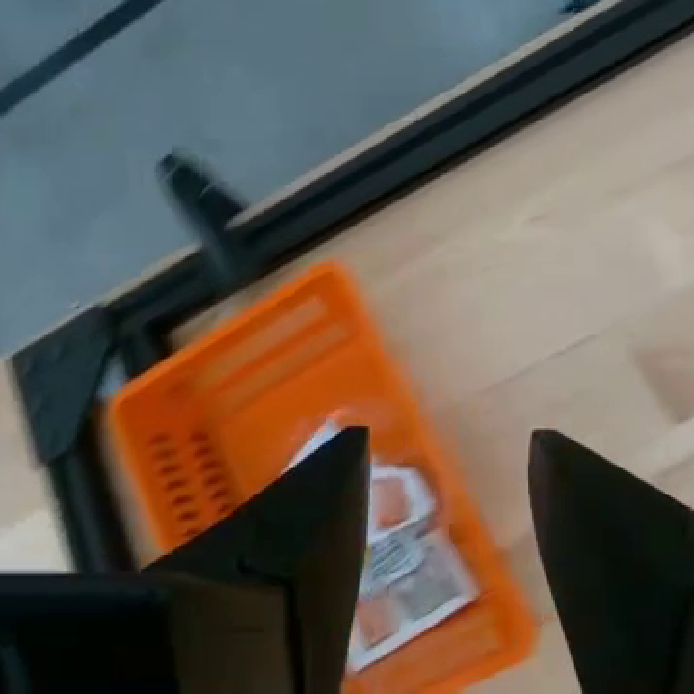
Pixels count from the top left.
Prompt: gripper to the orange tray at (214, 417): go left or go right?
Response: Left

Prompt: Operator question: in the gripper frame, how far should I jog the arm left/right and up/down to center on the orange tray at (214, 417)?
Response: Left: 0.091 m, down: 0.069 m

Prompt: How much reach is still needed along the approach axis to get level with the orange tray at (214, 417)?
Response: 0.159 m

